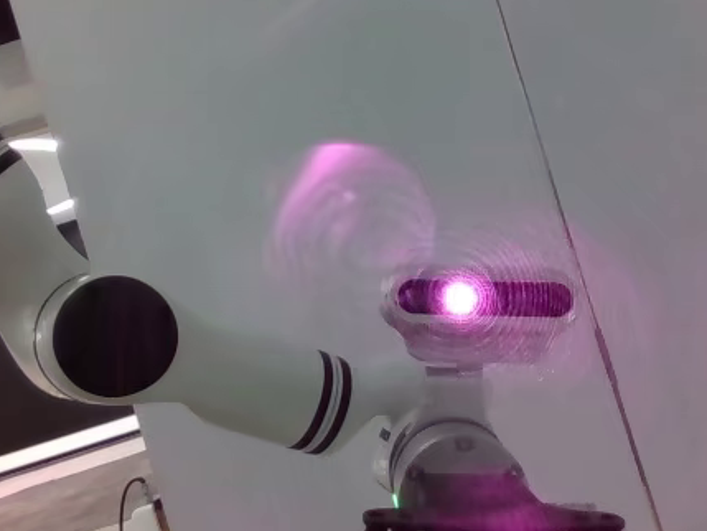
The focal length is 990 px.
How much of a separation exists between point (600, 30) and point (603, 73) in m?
0.035

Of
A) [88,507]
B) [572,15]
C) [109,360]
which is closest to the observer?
[109,360]

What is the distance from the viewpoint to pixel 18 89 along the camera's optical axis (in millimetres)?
5746

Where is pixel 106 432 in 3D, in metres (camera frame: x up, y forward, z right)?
(-0.851, 5.183, -1.259)

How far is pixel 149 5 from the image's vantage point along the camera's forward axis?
0.838 m

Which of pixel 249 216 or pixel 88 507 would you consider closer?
pixel 249 216

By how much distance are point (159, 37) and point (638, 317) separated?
0.461 m

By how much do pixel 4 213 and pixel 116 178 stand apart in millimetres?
354

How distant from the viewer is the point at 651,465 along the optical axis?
82.0 cm

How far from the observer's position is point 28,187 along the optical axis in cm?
51.7

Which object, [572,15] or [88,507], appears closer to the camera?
[572,15]

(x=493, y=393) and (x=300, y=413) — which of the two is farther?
(x=493, y=393)

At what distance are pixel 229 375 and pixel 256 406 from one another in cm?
2.8

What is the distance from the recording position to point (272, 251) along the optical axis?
838 mm

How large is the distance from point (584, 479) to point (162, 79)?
483mm

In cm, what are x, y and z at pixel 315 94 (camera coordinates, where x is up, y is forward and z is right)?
(14.2, 82.6, -3.2)

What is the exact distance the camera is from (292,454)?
840 mm

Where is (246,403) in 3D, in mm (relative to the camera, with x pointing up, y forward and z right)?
(-73, 531, -56)

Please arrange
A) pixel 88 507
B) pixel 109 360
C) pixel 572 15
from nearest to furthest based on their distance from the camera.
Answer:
1. pixel 109 360
2. pixel 572 15
3. pixel 88 507

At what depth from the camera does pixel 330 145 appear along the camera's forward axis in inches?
32.57

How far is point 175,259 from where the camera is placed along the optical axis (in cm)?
84.7

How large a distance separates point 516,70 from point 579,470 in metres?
0.333

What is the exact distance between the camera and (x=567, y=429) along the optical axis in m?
0.826
